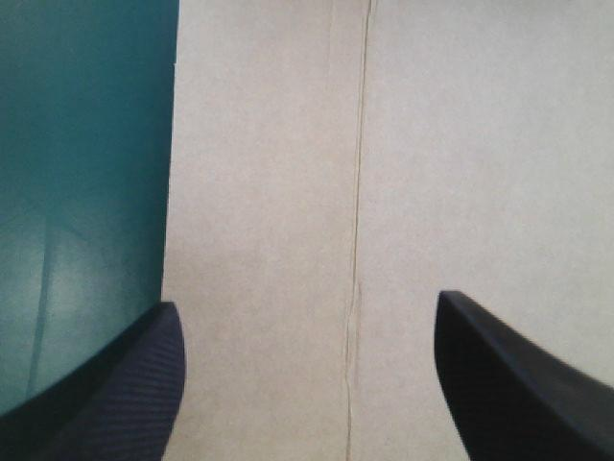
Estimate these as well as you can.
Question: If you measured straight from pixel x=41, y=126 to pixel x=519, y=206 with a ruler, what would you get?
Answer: Roughly 26.6cm.

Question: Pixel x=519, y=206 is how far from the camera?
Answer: Estimated at 27.5cm.

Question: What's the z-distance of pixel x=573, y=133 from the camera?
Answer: About 27.9cm.

